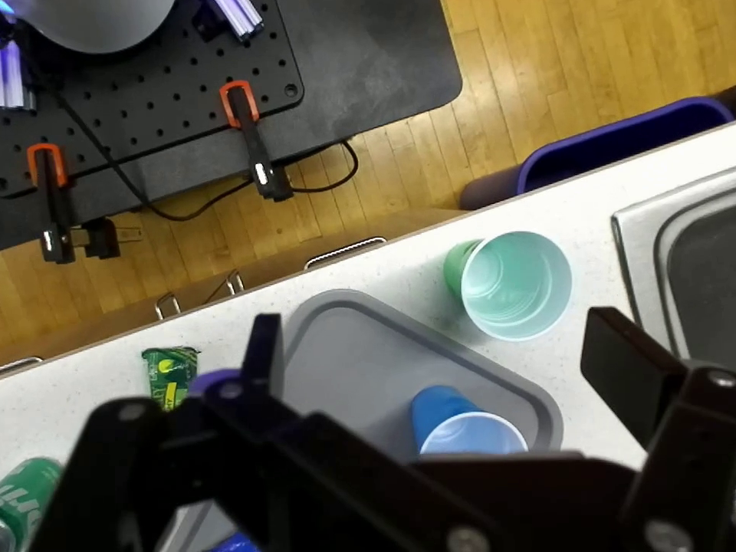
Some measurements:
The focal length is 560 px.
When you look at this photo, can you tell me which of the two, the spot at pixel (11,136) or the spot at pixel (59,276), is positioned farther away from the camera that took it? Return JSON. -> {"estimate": "spot at pixel (59,276)"}
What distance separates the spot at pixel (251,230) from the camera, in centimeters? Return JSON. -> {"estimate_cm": 139}
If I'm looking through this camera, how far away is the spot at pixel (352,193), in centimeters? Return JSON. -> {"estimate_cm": 141}
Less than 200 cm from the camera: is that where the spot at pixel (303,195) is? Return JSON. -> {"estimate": true}
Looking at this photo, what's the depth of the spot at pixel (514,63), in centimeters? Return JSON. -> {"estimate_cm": 141}
